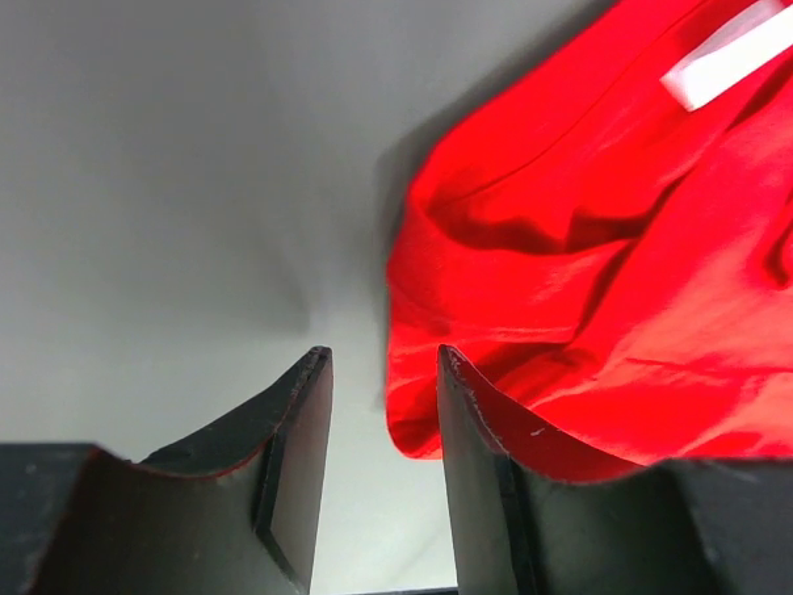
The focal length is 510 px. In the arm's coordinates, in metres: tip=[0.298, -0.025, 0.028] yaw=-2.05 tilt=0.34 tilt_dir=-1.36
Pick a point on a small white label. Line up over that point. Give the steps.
Small white label: at (759, 34)
Going straight down, the gripper lands at: (371, 326)
Offset right in the image ≈ 0.082 m
Offset up in the image ≈ 0.082 m
Image right, in the arm's axes = (cos(yaw), sin(yaw)) = (cos(-2.05), sin(-2.05)) = (-0.461, -0.887)
Image up, in the arm's axes = (-sin(yaw), cos(yaw)) = (0.887, -0.461)
Move = offset right × image right + offset up × image up = 0.082 × (-0.461, -0.887) + 0.082 × (0.887, -0.461) = (0.035, -0.111) m
Goal = tip + move = (0.298, -0.025) + (0.035, -0.111) = (0.333, -0.136) m
Distance to move = √(0.035² + (-0.111)²) = 0.116 m
Lined up already (within 0.02 m)? 0.116 ≥ 0.02, so no
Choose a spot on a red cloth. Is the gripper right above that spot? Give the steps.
Red cloth: at (596, 242)
Going straight down, the gripper lands at: (371, 326)
Offset right in the image ≈ 0.065 m
Offset up in the image ≈ 0.027 m
Image right, in the arm's axes = (cos(yaw), sin(yaw)) = (cos(-2.05), sin(-2.05)) = (-0.461, -0.887)
Image up, in the arm's axes = (-sin(yaw), cos(yaw)) = (0.887, -0.461)
Move = offset right × image right + offset up × image up = 0.065 × (-0.461, -0.887) + 0.027 × (0.887, -0.461) = (-0.006, -0.070) m
Goal = tip + move = (0.298, -0.025) + (-0.006, -0.070) = (0.292, -0.095) m
Distance to move = √((-0.006)² + (-0.070)²) = 0.070 m
Lined up (within 0.02 m)? 0.070 ≥ 0.02, so no
